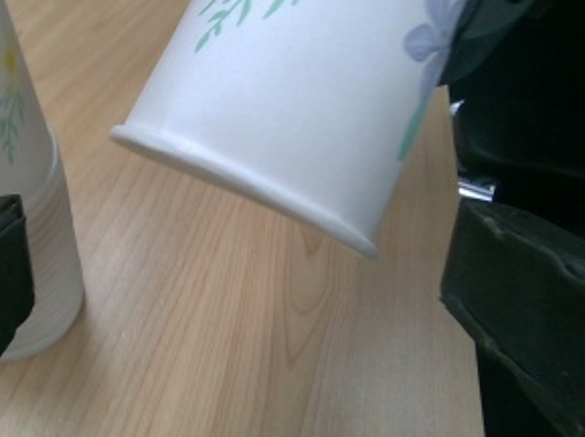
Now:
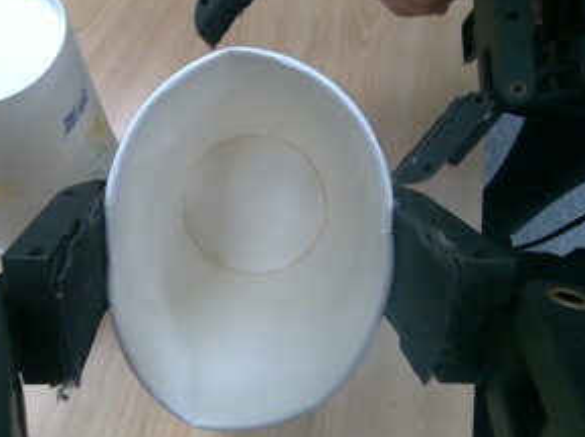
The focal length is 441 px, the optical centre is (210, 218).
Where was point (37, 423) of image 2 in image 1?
out of view
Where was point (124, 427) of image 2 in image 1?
out of view
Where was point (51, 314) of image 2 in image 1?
on the gripper
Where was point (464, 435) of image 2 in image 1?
out of view
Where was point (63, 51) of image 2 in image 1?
out of view
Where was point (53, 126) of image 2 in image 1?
out of view
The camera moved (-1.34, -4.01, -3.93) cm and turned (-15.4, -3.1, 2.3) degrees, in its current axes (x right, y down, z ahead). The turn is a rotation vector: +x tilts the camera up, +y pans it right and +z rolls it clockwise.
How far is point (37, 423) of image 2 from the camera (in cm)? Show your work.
Same point in image 1: out of view, so can't triangulate
Depth ~ 23.4 cm
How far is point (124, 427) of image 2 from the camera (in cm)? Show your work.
Same point in image 1: out of view, so can't triangulate
Depth ~ 23.7 cm
